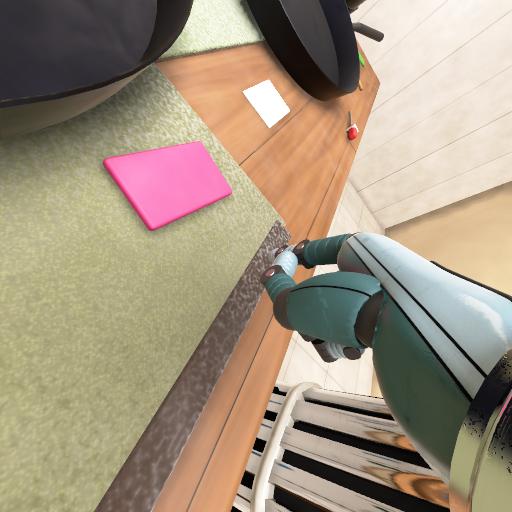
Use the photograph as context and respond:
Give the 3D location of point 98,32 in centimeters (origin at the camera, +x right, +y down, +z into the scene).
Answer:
(-12.8, -18.1, 20.0)

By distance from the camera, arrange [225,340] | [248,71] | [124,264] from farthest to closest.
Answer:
[248,71] → [225,340] → [124,264]

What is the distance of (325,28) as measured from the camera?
0.64 m

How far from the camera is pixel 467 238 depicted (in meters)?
2.04

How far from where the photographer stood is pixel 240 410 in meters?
0.20

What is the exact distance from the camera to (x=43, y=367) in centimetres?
12.7

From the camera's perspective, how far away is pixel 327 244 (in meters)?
0.13

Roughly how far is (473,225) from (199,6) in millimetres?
2607

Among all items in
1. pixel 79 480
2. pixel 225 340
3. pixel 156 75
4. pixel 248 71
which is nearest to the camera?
pixel 79 480

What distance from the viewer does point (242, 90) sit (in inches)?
13.75

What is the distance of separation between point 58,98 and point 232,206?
15.4cm

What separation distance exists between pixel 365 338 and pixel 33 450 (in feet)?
0.52

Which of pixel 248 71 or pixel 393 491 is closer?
pixel 393 491

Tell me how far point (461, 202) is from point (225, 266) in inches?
118.41

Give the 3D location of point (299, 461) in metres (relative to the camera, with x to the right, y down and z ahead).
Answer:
(0.065, 0.307, 0.369)

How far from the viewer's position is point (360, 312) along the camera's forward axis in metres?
0.07

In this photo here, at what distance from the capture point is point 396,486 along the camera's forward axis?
0.901ft

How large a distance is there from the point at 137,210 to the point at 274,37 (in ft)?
1.43

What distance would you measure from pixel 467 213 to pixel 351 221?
3.348 feet

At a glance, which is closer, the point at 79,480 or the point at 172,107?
the point at 79,480

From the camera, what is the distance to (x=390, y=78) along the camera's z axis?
1968 millimetres

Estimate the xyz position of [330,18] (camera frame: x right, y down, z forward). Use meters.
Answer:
(0.195, -0.623, 0.647)

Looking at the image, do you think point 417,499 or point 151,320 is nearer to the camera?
point 151,320
